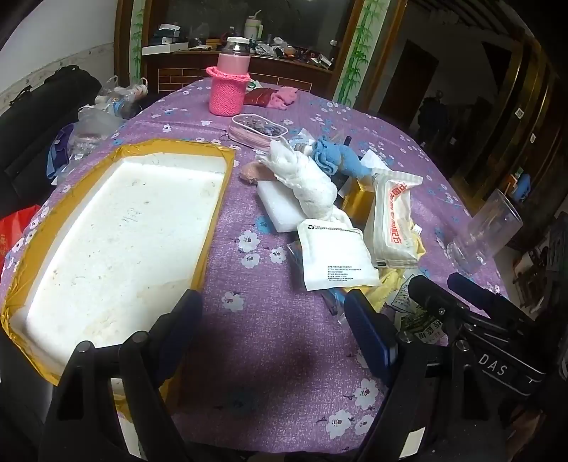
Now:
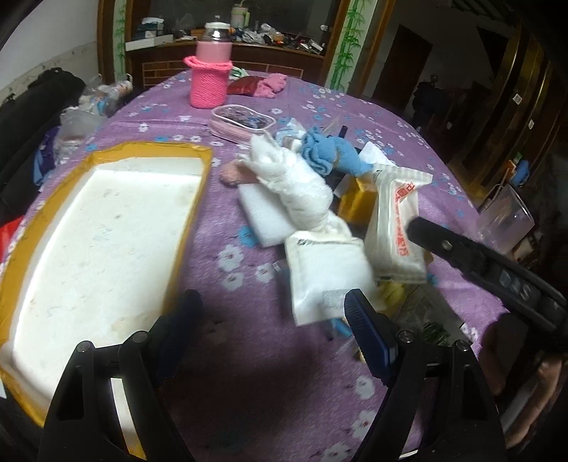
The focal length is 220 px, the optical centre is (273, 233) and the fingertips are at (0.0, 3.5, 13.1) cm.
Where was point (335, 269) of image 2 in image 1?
[338, 249]
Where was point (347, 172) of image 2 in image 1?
[349, 175]
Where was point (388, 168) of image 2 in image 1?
[385, 172]
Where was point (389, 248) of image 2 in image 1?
[385, 237]
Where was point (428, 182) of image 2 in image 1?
[418, 184]
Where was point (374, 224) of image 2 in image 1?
[372, 218]
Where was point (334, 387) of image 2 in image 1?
[337, 355]
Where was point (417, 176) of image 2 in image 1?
[409, 178]
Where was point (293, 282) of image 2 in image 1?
[303, 257]
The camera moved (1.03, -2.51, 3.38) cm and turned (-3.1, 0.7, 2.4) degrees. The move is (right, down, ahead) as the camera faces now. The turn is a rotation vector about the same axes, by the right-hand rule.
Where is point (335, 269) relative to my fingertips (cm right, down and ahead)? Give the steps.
Match in image 1: (338, 249)
Lens distortion: small
Without the rotation = (338, 249) rotated by (3.1, -0.7, -2.4) degrees = (335, 234)
Disparity in y = 234 - 269 = -35 px
Pixels from centre = 234 - 233 = 1 px
Depth = (focal length · move down - pixels from centre · move ahead) / disparity = (220 · (-2.51) - 1 · 3.38) / (-35) = (-552.2 - 3.38) / (-35) = -555.58 / (-35) = 15.9 cm
Right of the camera ≈ 4.7 cm
Down from the camera ≈ 2.7 cm
From the fingertips = (right, down, depth) - fingertips = (4.7, 2.7, 15.9) - (0.0, 3.5, 13.1) = (4.7, -0.8, 2.8) cm
Between the fingers? no
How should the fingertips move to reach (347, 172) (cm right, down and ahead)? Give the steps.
Match in image 1: (349, 175)
Lens distortion: too large to triangulate
Estimated depth ≈ 20.7 cm
Right of the camera ≈ 7.4 cm
Down from the camera ≈ -6.1 cm
From the fingertips = (right, down, depth) - fingertips = (7.4, -6.1, 20.7) - (0.0, 3.5, 13.1) = (7.4, -9.6, 7.6) cm
Between the fingers? no
